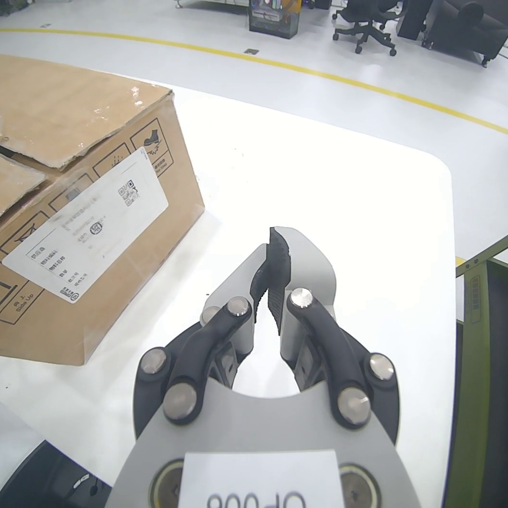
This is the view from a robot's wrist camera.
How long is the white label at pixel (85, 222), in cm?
The length of the white label at pixel (85, 222) is about 12.7 cm.

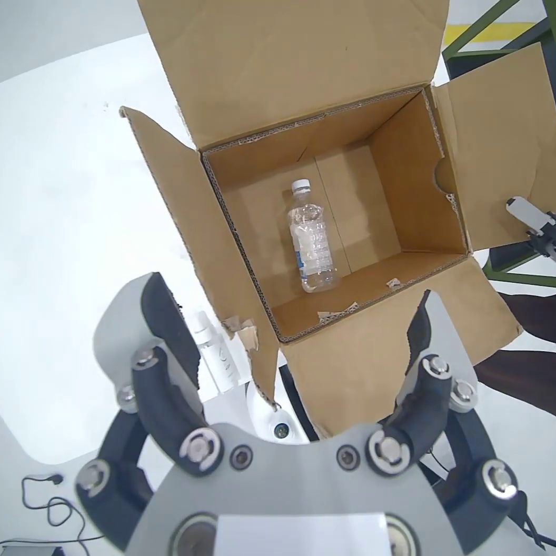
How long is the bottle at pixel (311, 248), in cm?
The length of the bottle at pixel (311, 248) is about 18.1 cm.

